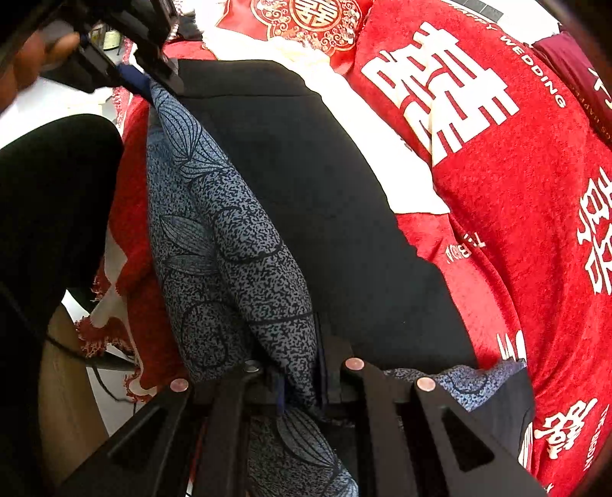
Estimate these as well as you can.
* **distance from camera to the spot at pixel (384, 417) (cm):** 5
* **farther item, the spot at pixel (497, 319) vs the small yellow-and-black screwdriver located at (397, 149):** Small yellow-and-black screwdriver not found.
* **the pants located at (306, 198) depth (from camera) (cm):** 15
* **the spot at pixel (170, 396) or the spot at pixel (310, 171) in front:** spot at pixel (170, 396)
